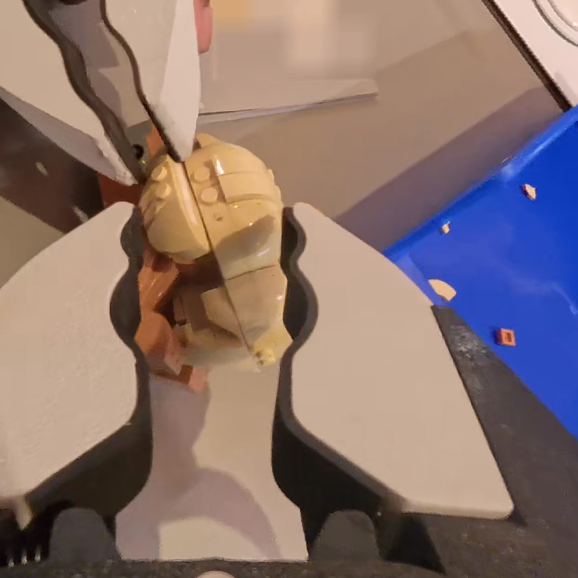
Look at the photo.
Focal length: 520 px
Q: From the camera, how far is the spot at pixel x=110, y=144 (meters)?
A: About 0.139 meters from the camera.
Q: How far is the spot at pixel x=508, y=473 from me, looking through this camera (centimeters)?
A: The camera is 7.3 centimeters from the spot at pixel x=508, y=473.
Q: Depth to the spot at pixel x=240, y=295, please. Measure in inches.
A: It's 5.9 inches away.
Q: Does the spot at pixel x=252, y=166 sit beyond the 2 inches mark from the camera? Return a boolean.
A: True
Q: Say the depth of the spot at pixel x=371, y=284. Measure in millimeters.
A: The spot at pixel x=371, y=284 sits about 102 millimeters away.
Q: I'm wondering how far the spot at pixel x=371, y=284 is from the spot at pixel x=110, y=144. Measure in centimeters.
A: Roughly 8.5 centimeters.
